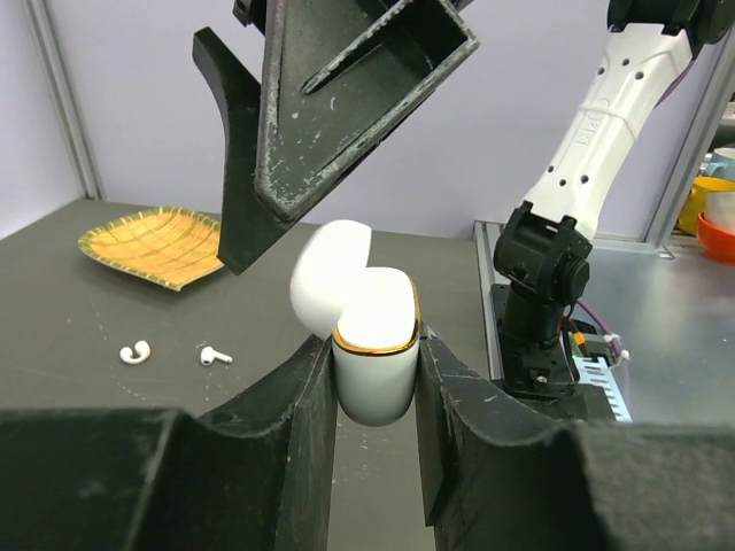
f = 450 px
> Exercise: find the lateral displacement from the fingertips to the earbud near (141, 347). Report lengths in cm. Answer in a sentence.
Laterally, the earbud near (141, 347) lies away from the gripper tips by 24.2 centimetres to the left.
> How far ahead, along the approach direction, is the earbud near (141, 347) from the gripper fingers? Report lengths in cm. Answer in a sentence.
Along the tool axis, the earbud near (141, 347) sits beyond the tool tip by 15.7 centimetres.
